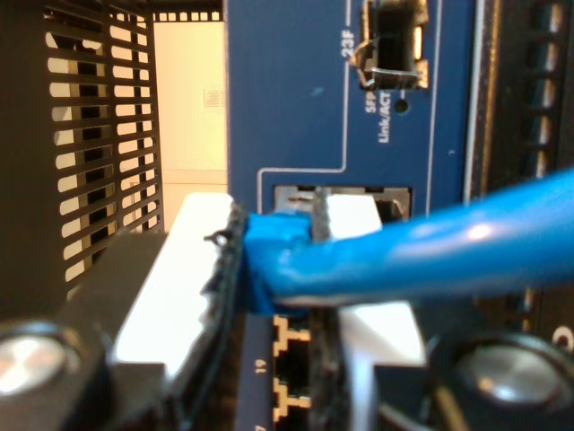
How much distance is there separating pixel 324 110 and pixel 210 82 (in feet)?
6.29

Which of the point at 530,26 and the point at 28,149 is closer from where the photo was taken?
the point at 530,26

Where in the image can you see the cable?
(439, 241)

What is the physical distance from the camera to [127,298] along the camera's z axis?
0.07 metres

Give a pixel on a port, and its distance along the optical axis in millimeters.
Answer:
[395, 200], 101 millimeters

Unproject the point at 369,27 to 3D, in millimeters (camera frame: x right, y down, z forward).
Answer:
(13, -32, 95)

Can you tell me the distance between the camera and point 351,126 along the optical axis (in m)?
0.10

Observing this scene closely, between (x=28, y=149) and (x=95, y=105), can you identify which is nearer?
(x=28, y=149)

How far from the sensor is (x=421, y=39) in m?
0.09

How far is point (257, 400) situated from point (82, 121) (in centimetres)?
29.3

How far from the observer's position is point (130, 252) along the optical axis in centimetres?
8.6

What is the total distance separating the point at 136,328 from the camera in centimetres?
6.9

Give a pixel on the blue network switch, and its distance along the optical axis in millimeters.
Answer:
[296,100], 99 millimeters

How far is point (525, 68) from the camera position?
8.5 cm

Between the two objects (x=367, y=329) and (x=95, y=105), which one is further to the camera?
(x=95, y=105)

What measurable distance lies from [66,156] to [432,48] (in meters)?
0.29

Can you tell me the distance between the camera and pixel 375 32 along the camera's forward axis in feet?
0.31

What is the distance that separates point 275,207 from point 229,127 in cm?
1.7

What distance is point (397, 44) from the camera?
9.5 cm

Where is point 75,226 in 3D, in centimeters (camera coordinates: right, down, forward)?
(-13.9, 0.9, 35.0)
